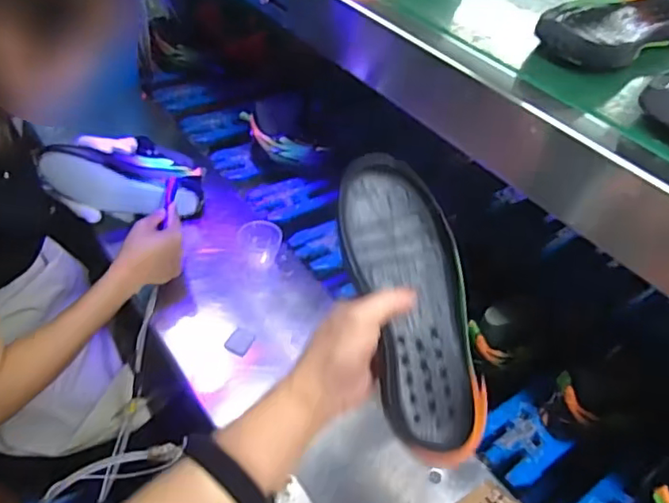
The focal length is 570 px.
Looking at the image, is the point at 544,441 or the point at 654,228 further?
the point at 654,228

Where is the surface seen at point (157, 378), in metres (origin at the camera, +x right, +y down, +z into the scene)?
(-0.268, 0.191, 0.866)

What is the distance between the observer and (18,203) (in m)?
0.77

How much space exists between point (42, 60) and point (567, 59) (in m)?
0.54

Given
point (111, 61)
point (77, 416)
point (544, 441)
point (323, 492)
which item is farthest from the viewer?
point (111, 61)

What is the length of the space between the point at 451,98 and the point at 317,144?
0.27 meters

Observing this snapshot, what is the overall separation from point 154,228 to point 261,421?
0.42m

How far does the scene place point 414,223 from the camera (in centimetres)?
50.8

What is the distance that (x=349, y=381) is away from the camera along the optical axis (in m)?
0.46

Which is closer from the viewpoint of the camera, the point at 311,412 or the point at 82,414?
the point at 311,412

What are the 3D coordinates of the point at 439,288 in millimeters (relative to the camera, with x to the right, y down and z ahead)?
(92, 32, 504)

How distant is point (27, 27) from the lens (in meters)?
0.58

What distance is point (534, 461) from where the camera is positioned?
72.4 cm

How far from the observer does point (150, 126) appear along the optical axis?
1.28 meters

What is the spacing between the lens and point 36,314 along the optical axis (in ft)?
2.65

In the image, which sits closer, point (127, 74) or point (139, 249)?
point (139, 249)

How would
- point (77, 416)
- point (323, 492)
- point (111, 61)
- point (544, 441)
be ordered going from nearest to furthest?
1. point (323, 492)
2. point (544, 441)
3. point (77, 416)
4. point (111, 61)

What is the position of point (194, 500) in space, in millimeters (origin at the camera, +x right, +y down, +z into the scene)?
(-98, 174, 401)

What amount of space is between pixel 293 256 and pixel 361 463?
387 mm

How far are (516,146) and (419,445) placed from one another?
0.72 meters

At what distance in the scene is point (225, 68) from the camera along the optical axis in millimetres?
1395

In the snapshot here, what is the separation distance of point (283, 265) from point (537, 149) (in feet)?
1.61

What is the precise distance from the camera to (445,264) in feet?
1.65
